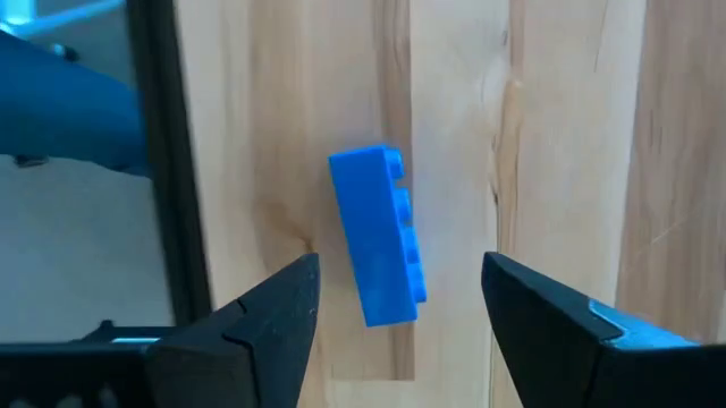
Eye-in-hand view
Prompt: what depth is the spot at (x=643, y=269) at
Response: 161 mm

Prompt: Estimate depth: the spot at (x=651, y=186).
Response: 154 mm

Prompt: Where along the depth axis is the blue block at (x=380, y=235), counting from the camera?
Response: 129 mm

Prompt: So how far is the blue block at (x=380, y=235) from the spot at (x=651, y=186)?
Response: 119 mm

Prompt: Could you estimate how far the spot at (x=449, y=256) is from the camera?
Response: 166 mm

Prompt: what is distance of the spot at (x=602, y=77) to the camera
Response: 148 mm

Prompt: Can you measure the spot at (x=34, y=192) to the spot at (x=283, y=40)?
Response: 1026 mm

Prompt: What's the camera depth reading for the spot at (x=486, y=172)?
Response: 159 mm

